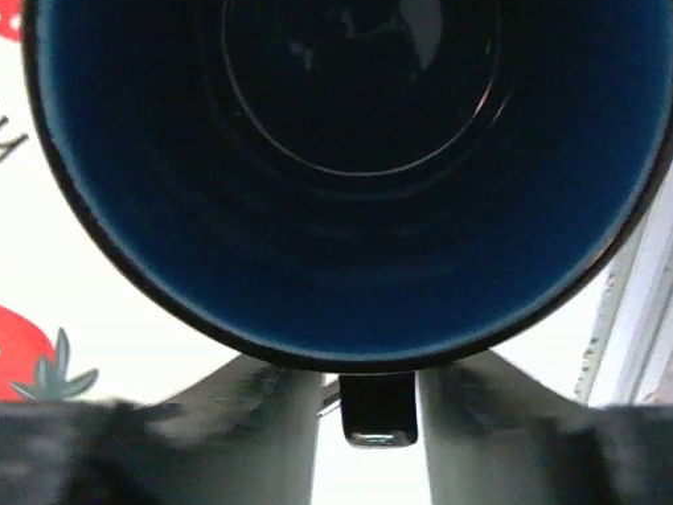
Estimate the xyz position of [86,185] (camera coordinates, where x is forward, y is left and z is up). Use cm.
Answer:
(8.2, 3.5, 1.0)

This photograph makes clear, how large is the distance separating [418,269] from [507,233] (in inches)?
0.69

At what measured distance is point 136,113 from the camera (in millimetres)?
99

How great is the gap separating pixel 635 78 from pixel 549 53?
0.030 m

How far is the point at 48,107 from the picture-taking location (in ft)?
0.259

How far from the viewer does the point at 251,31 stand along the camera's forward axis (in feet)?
0.441

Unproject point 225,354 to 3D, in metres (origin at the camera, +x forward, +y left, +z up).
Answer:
(0.206, 0.039, -0.036)

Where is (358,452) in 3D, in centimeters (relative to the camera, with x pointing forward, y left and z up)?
(22.7, -0.9, -7.9)

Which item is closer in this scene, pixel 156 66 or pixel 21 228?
pixel 156 66

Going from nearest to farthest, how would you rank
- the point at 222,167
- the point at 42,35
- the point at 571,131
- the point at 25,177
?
the point at 42,35, the point at 571,131, the point at 222,167, the point at 25,177

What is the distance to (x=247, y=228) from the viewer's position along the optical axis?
0.112 metres

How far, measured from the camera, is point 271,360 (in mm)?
88

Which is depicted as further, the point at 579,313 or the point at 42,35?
the point at 579,313

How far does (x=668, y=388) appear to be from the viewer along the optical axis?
0.259m

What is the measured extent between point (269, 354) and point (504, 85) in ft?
0.275

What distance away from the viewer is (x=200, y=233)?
0.101 metres

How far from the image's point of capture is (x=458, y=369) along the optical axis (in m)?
0.091

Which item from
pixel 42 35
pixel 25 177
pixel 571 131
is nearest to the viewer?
pixel 42 35

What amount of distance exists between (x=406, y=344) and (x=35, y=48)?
66mm

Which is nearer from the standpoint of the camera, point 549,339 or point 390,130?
point 390,130

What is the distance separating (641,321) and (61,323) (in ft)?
0.743

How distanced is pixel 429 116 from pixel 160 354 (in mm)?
130

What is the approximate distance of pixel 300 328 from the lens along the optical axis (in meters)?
0.092
